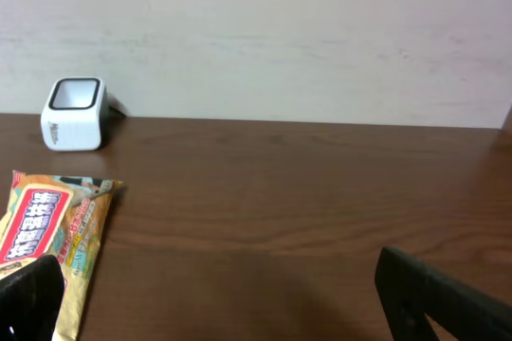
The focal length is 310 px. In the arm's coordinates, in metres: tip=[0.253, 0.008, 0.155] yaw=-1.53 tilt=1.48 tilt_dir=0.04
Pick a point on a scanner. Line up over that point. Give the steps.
Scanner: pixel (74, 114)
Spot straight below the gripper: below the image
Gap right in the image ≈ -0.211 m
Gap up in the image ≈ 0.377 m
Image right, in the arm's axes = (cos(yaw), sin(yaw)) = (cos(-1.53), sin(-1.53)) = (0.041, -0.999)
Image up, in the arm's axes = (-sin(yaw), cos(yaw)) = (0.999, 0.041)
Move = gap right * image right + gap up * image up = -0.211 * (0.041, -0.999) + 0.377 * (0.999, 0.041) = (0.368, 0.226) m
Target = tip + move = (0.253, 0.008) + (0.368, 0.226) = (0.621, 0.234) m
Distance to move = sqrt(0.368^2 + 0.226^2) = 0.432 m
Already lined up (within 0.02 m)? 0.432 >= 0.02, so no
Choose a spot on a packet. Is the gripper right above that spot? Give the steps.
Packet: pixel (46, 237)
Spot straight below the gripper: below the image
Gap right in the image ≈ -0.145 m
Gap up in the image ≈ 0.136 m
Image right, in the arm's axes = (cos(yaw), sin(yaw)) = (cos(-1.53), sin(-1.53)) = (0.041, -0.999)
Image up, in the arm's axes = (-sin(yaw), cos(yaw)) = (0.999, 0.041)
Move = gap right * image right + gap up * image up = -0.145 * (0.041, -0.999) + 0.136 * (0.999, 0.041) = (0.130, 0.150) m
Target = tip + move = (0.253, 0.008) + (0.130, 0.150) = (0.383, 0.158) m
Distance to move = sqrt(0.130^2 + 0.150^2) = 0.198 m
Lined up (within 0.02 m)? 0.198 >= 0.02, so no
